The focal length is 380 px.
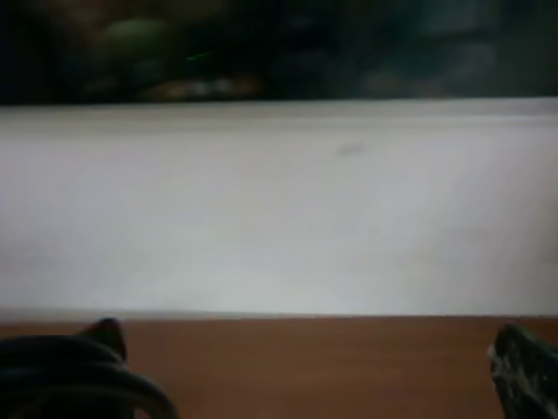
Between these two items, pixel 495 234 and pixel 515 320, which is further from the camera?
pixel 515 320

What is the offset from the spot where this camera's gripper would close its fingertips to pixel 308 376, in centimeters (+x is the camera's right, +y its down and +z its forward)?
(4.1, 23.5, 51.2)

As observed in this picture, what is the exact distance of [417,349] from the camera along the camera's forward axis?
0.63m

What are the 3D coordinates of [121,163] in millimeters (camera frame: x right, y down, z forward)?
(-242, -71, 607)

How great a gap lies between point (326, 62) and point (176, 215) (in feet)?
1.12

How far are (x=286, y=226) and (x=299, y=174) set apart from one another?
0.316ft

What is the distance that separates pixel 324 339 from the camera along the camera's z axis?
0.67 meters

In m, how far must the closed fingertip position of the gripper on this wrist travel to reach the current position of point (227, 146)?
0.51

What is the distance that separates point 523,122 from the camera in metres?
0.53

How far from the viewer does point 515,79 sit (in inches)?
21.63

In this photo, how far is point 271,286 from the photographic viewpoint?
0.69 metres

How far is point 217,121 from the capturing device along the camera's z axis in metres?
0.57

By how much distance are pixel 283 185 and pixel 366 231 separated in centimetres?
16.2

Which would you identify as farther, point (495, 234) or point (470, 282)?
point (470, 282)

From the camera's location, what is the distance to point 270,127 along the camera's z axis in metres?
0.56

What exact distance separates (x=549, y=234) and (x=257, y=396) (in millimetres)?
549

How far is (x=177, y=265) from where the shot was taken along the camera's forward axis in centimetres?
68.9

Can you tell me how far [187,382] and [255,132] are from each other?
1.349 ft

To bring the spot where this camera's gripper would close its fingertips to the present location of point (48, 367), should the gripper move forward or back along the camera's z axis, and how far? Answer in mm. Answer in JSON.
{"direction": "back", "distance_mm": 21}

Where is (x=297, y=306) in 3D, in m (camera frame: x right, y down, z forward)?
(0.036, 0.183, 0.713)

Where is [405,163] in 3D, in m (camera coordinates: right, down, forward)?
(0.196, -0.071, 0.569)

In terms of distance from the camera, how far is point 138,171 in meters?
0.61

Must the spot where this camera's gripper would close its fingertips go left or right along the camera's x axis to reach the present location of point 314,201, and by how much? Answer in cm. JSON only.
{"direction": "right", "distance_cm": 5.0}

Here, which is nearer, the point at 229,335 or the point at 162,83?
the point at 162,83

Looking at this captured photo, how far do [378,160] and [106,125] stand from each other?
0.41 metres
